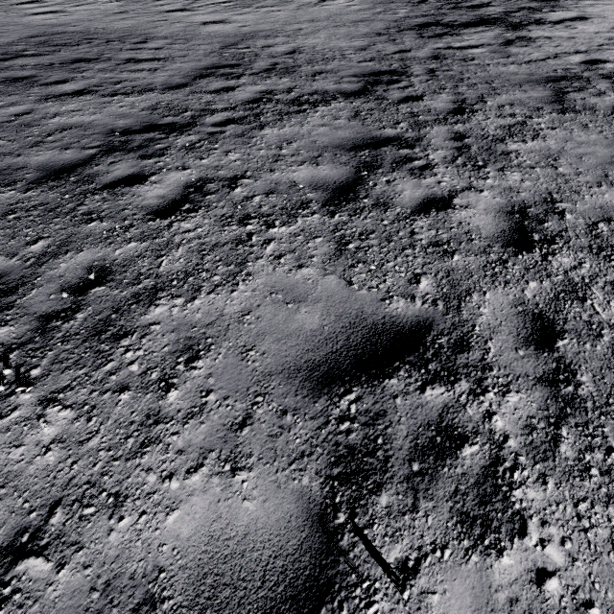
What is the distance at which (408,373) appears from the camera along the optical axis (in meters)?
2.34

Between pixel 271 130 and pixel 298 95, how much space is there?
2.00m

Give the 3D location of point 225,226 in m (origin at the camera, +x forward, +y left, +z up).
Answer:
(3.56, 0.94, 0.93)

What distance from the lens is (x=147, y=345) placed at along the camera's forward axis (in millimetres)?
2502

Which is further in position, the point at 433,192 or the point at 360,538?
the point at 433,192

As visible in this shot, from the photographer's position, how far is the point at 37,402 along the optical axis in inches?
86.9

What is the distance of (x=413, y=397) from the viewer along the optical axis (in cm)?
222

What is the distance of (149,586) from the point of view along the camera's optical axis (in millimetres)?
1589

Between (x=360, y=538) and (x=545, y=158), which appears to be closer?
(x=360, y=538)

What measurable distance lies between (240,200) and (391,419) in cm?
314

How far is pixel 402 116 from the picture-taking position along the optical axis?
5.88 meters

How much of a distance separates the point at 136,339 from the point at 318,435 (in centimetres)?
167

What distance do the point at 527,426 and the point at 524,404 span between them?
161mm

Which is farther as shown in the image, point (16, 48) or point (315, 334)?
point (16, 48)

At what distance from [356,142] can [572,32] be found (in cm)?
1198

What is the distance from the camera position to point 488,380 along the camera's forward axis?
2.30 meters

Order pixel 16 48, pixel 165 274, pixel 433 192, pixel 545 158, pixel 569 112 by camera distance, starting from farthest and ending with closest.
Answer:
pixel 16 48 → pixel 569 112 → pixel 545 158 → pixel 433 192 → pixel 165 274

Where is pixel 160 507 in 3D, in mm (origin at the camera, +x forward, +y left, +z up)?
(1807, 861, -1177)

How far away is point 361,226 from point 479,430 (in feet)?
7.76

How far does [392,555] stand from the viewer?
1662 mm

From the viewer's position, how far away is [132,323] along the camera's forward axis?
8.68 ft

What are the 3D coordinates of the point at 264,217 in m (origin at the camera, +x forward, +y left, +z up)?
(3.69, 0.51, 1.08)

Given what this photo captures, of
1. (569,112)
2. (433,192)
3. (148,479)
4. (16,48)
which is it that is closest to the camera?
(148,479)
